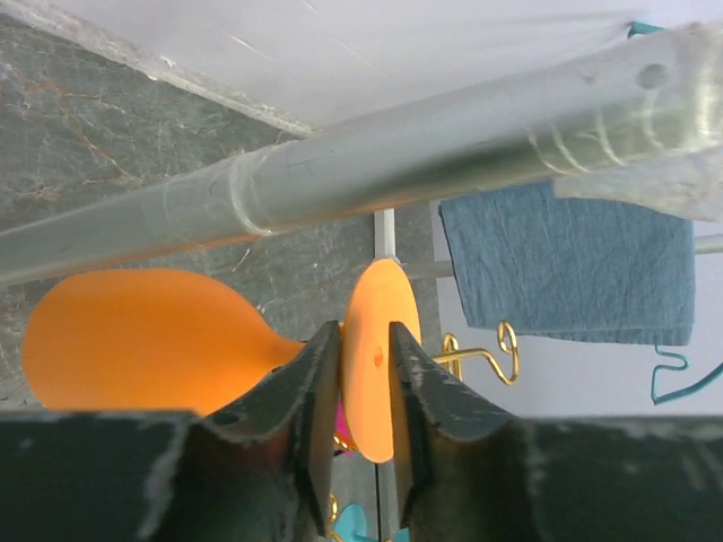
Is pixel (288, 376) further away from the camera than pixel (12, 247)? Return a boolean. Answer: false
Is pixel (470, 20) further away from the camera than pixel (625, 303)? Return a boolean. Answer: false
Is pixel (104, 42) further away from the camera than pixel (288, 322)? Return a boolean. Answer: false
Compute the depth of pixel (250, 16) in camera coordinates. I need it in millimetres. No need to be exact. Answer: approx. 328 millimetres
